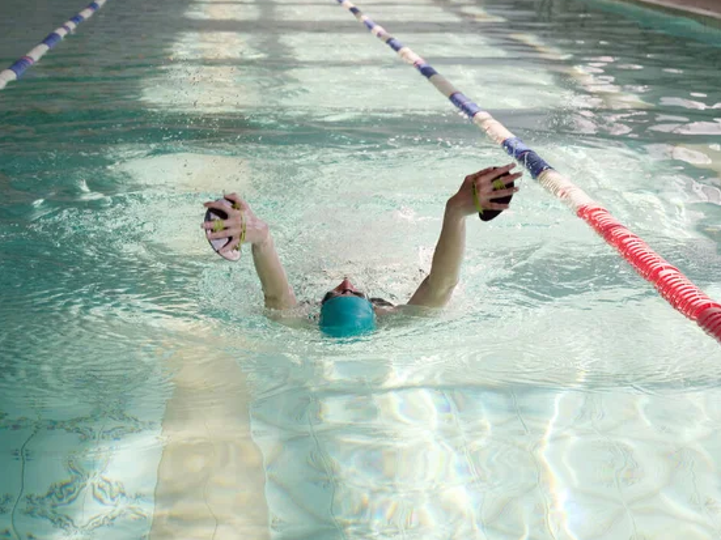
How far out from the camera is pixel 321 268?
3.78 metres

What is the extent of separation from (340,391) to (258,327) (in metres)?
0.50

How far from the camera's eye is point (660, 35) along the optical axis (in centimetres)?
949

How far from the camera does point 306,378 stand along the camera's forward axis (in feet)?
9.08

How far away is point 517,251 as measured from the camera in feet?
12.7

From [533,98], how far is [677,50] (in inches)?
99.9

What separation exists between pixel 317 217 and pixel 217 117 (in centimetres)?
209

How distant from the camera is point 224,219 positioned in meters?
2.66

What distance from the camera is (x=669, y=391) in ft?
8.76

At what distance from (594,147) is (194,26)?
19.9ft

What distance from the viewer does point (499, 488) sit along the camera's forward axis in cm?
221

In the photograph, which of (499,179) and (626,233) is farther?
(626,233)

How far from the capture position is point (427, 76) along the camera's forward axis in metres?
7.04

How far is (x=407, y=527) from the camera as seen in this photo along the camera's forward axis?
2.07m

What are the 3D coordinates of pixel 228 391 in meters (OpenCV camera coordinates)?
(-0.35, 0.32, 2.68)

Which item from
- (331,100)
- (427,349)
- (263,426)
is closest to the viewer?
(263,426)

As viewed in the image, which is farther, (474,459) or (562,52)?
(562,52)

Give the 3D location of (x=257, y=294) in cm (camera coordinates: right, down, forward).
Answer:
(-35, 8, 342)

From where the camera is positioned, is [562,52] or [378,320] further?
[562,52]

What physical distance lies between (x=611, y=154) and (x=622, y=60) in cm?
320

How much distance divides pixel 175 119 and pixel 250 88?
3.77 feet

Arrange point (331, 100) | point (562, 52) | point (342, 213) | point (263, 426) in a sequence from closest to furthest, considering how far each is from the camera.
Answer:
point (263, 426)
point (342, 213)
point (331, 100)
point (562, 52)

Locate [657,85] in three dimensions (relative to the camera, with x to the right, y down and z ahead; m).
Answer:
(2.07, -1.29, 7.10)
